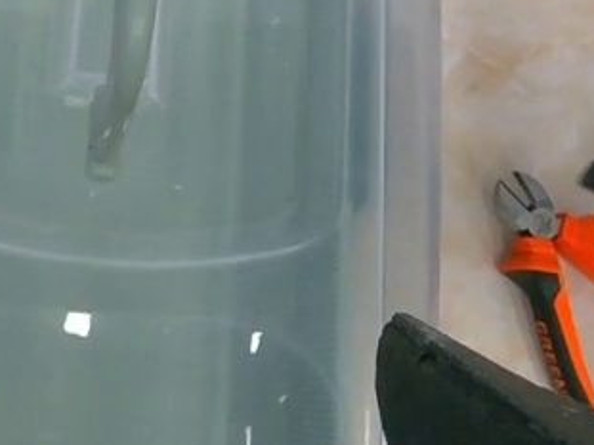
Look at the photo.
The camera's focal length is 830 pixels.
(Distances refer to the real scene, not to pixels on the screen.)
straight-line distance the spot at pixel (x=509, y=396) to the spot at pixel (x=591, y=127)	439 millimeters.
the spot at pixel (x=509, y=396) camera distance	109 millimeters.
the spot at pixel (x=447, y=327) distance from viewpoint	465 millimeters.
